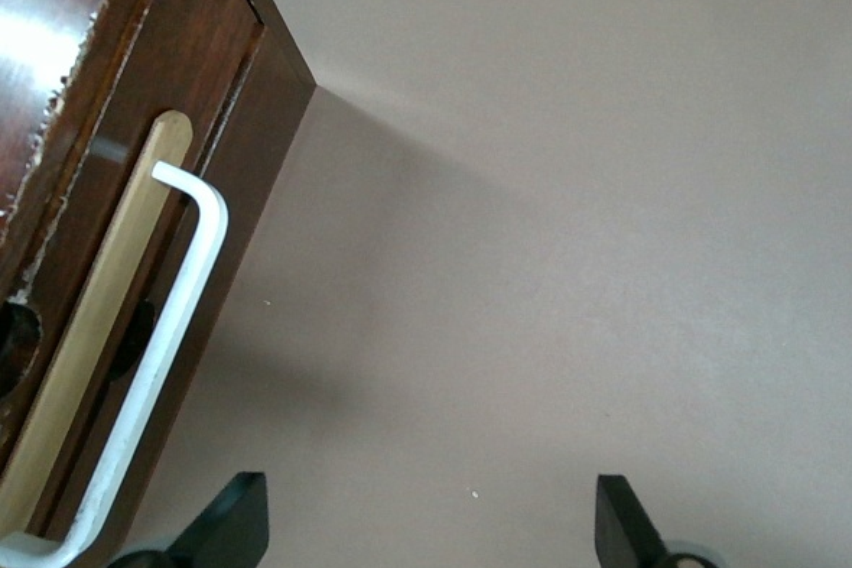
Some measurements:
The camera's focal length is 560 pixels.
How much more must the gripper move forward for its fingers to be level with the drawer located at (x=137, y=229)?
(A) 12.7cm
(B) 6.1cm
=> (B)
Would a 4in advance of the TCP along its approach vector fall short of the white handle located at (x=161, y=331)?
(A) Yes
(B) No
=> (B)
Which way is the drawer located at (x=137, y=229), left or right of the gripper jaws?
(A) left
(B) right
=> (A)
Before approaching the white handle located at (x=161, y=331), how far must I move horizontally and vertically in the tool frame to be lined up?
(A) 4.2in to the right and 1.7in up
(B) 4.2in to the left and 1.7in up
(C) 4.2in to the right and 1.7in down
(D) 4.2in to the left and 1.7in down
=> (B)
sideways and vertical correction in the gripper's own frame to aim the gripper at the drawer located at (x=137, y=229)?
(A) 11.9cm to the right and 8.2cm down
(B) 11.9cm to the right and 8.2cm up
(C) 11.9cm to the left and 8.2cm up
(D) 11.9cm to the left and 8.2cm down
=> (C)
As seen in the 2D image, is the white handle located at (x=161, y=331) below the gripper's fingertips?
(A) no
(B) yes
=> (A)
